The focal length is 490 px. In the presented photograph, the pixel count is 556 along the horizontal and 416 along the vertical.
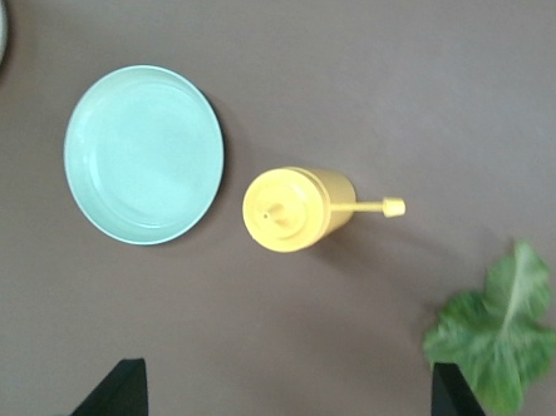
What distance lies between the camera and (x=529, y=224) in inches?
17.62

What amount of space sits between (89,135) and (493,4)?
463 millimetres

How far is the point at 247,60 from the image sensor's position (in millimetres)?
533

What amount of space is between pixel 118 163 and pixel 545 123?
464mm

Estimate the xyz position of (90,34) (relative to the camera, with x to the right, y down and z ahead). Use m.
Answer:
(-0.222, -0.208, 0.597)

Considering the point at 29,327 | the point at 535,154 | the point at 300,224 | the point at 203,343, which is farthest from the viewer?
the point at 29,327

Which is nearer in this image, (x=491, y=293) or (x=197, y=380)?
(x=491, y=293)

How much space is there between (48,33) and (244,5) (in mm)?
258

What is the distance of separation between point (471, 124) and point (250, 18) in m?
0.262

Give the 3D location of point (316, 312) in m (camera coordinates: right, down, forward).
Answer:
(0.043, 0.112, 0.523)

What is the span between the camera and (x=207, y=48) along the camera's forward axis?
21.56 inches

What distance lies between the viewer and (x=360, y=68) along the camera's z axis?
492mm

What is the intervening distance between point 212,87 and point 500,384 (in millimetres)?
429

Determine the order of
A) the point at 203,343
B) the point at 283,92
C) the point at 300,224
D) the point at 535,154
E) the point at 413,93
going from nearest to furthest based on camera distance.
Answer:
the point at 300,224
the point at 535,154
the point at 413,93
the point at 283,92
the point at 203,343

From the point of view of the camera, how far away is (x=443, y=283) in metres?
0.478

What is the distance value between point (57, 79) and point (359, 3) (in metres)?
0.378

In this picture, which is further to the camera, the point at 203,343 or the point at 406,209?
the point at 203,343

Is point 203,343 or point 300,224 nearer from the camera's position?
point 300,224

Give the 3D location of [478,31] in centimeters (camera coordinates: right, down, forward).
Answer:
(19.6, -17.2, 45.2)

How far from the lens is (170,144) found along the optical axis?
0.562m

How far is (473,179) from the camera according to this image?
1.516 feet

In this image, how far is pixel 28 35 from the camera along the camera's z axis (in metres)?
0.626

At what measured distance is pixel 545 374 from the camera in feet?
1.474
